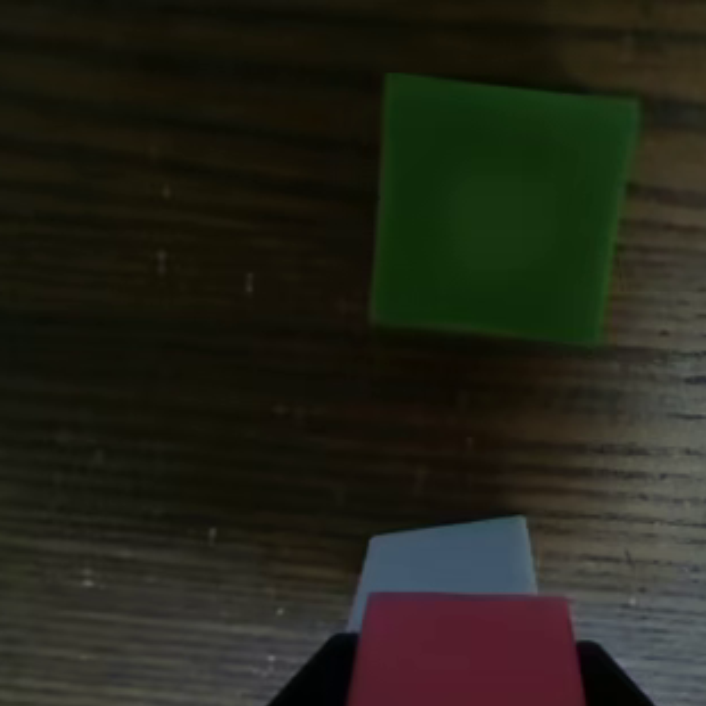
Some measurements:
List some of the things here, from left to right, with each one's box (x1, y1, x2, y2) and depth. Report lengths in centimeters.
- light blue block: [348, 517, 537, 631]; 11.4 cm
- green cube: [371, 75, 638, 344]; 7.6 cm

